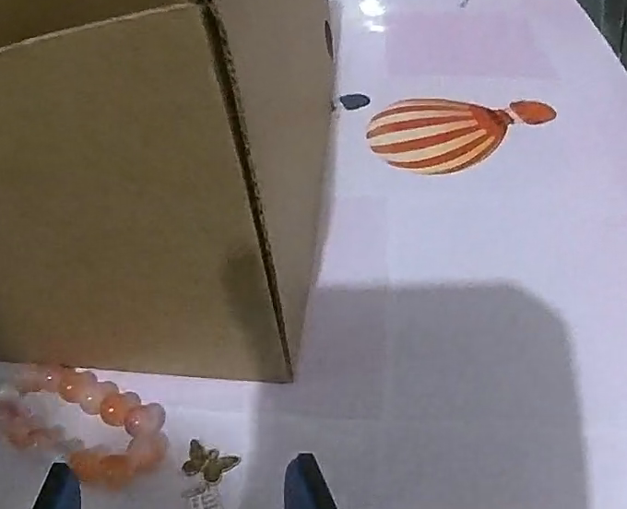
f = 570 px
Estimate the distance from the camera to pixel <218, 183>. 10.9 centimeters.
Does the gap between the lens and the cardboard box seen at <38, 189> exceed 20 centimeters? Nope.
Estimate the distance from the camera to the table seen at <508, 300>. It's roughly 17.8 centimeters from the lens.
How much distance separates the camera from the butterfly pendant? It's roughly 14.4 centimeters from the lens.
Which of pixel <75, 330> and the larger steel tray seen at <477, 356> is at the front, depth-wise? This photo doesn't show any larger steel tray.
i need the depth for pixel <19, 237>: About 12.3 centimeters.
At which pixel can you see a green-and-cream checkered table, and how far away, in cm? This photo doesn't show any green-and-cream checkered table.
